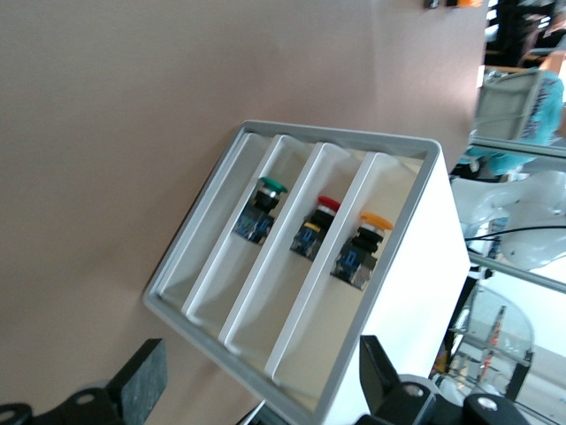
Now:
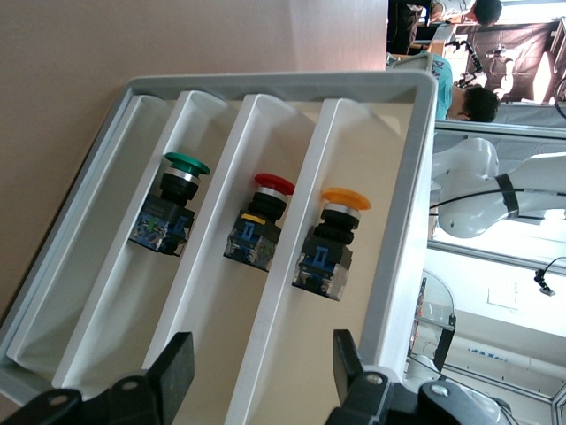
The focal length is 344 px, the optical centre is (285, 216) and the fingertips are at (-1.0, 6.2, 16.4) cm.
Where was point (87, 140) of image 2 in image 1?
[212, 162]
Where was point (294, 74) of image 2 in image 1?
[351, 132]
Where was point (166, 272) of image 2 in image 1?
[253, 254]
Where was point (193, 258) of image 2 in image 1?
[269, 248]
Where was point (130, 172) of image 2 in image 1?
[237, 185]
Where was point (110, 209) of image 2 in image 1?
[222, 208]
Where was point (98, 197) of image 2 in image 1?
[215, 200]
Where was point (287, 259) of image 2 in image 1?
[326, 255]
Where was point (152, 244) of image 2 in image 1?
[246, 235]
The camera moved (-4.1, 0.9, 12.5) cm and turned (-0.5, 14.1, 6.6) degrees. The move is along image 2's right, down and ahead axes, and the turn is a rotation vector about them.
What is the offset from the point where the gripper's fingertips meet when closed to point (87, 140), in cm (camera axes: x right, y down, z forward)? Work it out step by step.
Same point in image 1: (212, 162)
Lens distortion: small
Corrected for the turn = (212, 162) rotated by (0.5, -14.1, -6.6) degrees = (110, 169)
Disparity in y = 169 − 140 = 29 px
Pixels from centre = 169 − 216 = -47 px
Depth = (focal length × move down − pixels from centre × move ahead) ÷ disparity = (344 × 0.9 − (-47) × 12.5) ÷ 29 = (309.6 − (-587.5)) ÷ 29 = 897.1 ÷ 29 = 30.9 cm
Right of the camera ≈ -18.0 cm
Down from the camera ≈ -6.9 cm
From the fingertips = (right, down, depth) − fingertips = (-18.0, -6.9, 30.9) − (-1.0, 6.2, 16.4) = (-17.0, -13.1, 14.5) cm
Between the fingers? no
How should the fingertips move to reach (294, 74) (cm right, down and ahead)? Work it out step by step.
Same point in image 1: (351, 132)
Lens distortion: small
Corrected for the turn = (351, 132) rotated by (0.5, -14.1, -6.6) degrees = (256, 128)
Disparity in y = 128 − 74 = 54 px
Pixels from centre = 128 − 216 = -88 px
Depth = (focal length × move down − pixels from centre × move ahead) ÷ disparity = (344 × 0.9 − (-88) × 12.5) ÷ 54 = (309.6 − (-1100)) ÷ 54 = 1409.6 ÷ 54 = 26.1 cm
Right of the camera = (x − centre x) × depth ÷ focal length = (294 − 285) × 26.1 ÷ 344 = 0.7 cm
Down from the camera = (y − centre y) × depth ÷ focal length = (74 − 216) × 26.1 ÷ 344 = -10.8 cm
From the fingertips = (right, down, depth) − fingertips = (0.7, -10.8, 26.1) − (-1.0, 6.2, 16.4) = (1.7, -17.0, 9.7) cm
Between the fingers? no
